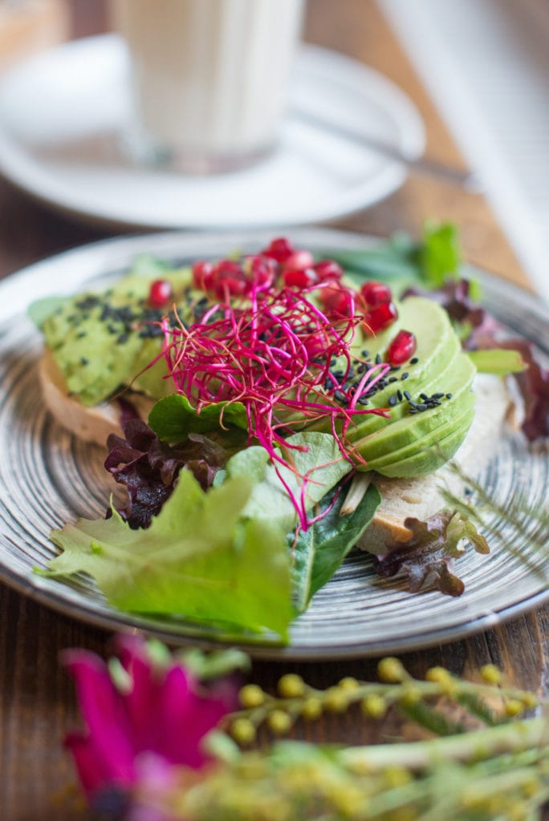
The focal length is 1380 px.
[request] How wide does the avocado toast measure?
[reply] about 0.155 metres
